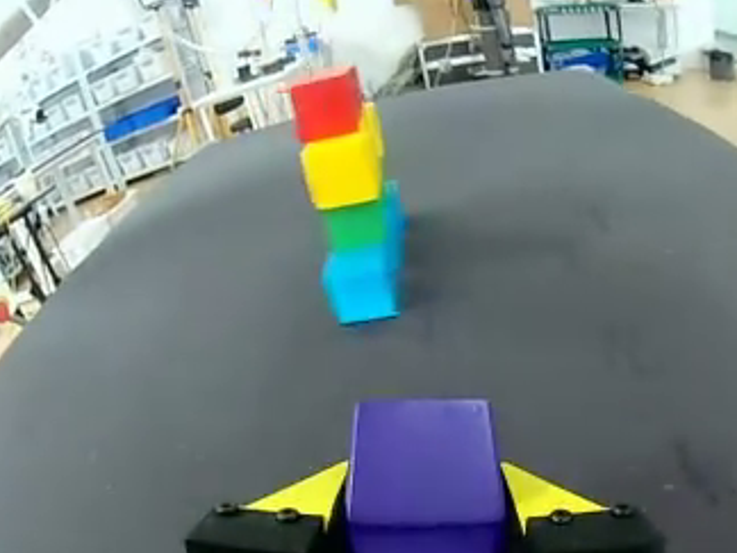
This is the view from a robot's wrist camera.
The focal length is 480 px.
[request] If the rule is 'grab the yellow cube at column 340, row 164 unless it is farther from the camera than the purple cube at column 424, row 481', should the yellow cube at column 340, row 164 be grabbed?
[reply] no
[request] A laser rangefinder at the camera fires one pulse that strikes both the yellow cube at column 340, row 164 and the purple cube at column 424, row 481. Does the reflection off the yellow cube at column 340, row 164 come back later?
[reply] yes
